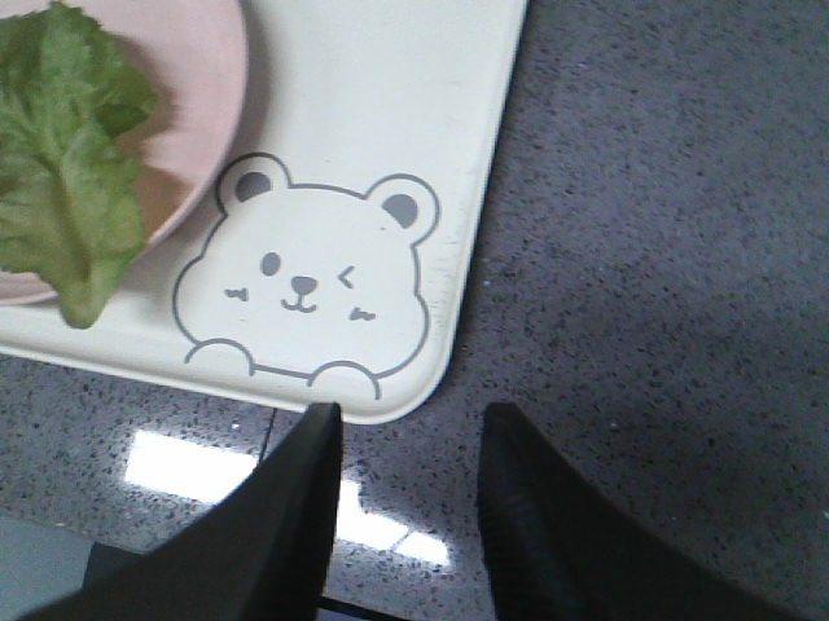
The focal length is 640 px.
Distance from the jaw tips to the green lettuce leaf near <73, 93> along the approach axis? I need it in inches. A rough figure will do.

The green lettuce leaf near <73, 93> is 8 in ahead.

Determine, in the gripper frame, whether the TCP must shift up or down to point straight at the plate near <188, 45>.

To aim directly at the plate near <188, 45>, the end effector must shift, in its own frame, up.

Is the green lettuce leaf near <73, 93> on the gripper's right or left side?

Hmm, left.

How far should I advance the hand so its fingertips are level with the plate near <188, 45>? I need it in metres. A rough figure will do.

The plate near <188, 45> is 0.24 m ahead.

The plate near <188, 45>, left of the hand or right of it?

Left.

